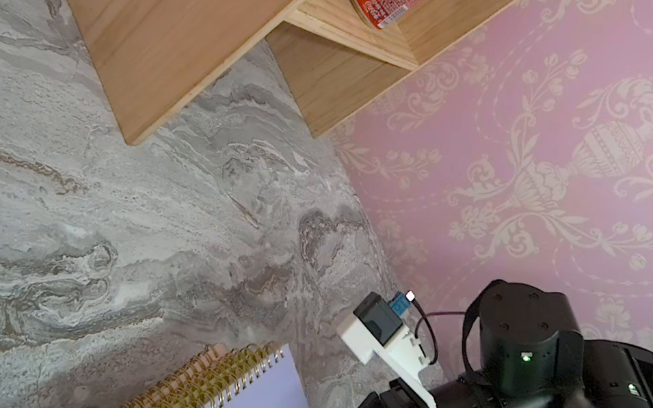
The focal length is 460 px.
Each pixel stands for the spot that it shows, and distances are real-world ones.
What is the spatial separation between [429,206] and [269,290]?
42.8cm

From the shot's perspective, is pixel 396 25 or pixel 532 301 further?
pixel 396 25

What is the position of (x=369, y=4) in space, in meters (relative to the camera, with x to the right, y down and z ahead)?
(0.050, -0.217, 0.514)

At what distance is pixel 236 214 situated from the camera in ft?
1.787

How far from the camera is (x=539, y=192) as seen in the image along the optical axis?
0.776 m

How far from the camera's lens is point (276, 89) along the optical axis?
30.13 inches

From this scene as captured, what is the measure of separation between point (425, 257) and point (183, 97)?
593 mm

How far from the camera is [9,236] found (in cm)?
33.5

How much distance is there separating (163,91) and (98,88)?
0.080 meters

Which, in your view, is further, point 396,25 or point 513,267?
point 513,267

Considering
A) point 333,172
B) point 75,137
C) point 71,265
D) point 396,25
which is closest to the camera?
point 71,265

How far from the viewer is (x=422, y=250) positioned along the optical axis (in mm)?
882

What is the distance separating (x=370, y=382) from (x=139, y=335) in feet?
1.092

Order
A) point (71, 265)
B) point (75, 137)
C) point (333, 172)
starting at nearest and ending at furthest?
point (71, 265) < point (75, 137) < point (333, 172)

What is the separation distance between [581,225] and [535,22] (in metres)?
0.325

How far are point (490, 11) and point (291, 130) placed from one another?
34.4cm

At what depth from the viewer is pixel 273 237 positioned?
58.6 cm

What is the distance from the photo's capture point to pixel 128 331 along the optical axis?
0.378 metres

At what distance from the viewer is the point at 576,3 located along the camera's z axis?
712 mm

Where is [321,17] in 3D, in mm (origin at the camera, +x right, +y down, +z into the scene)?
(-5, -164, 416)

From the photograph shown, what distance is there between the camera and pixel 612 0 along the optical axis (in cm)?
68.8

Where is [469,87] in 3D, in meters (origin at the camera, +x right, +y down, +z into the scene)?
(0.256, -0.197, 0.804)

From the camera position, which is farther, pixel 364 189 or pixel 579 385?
pixel 364 189
